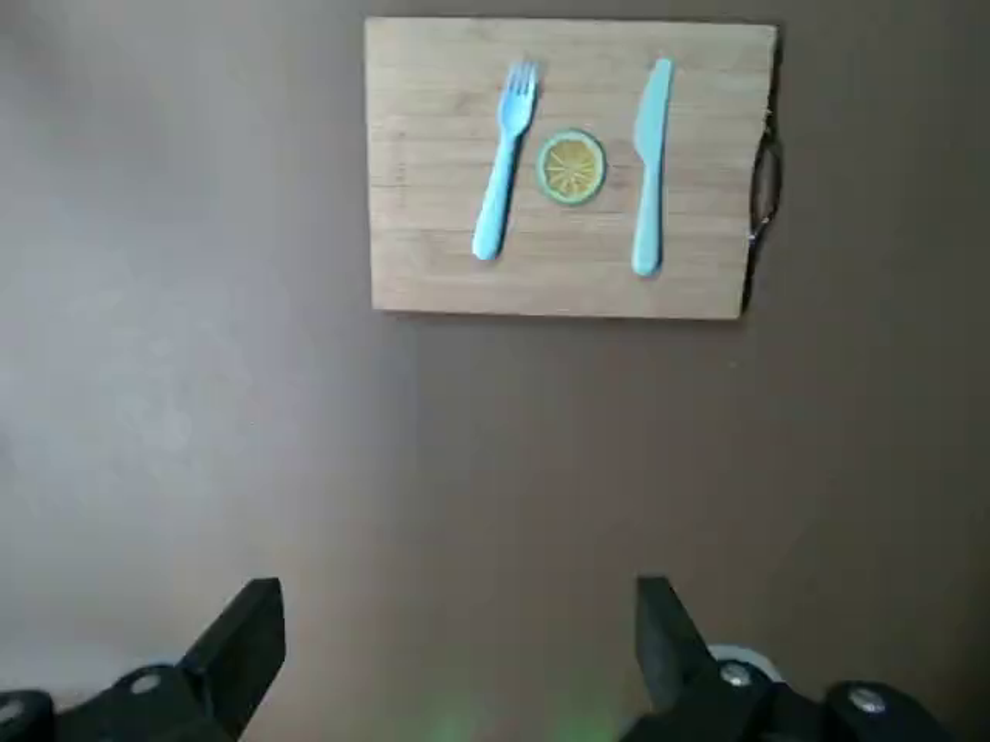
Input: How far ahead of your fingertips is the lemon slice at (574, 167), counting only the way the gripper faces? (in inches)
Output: The lemon slice at (574, 167): 15 in.
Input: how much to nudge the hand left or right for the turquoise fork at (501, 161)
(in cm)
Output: Should be 1 cm right.
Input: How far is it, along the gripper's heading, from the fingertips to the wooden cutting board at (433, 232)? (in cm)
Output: The wooden cutting board at (433, 232): 39 cm.
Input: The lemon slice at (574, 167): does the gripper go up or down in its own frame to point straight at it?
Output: Move up.
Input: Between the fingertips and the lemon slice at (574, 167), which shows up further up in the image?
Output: In the image, the lemon slice at (574, 167) appears further up.
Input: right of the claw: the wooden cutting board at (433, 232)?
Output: No
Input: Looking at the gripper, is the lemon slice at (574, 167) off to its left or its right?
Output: Looks like right.
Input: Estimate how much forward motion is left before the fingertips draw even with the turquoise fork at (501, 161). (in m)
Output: Something like 0.37 m.
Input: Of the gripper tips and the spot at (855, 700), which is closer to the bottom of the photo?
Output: The spot at (855, 700) is closer to the bottom edge than the gripper tips.
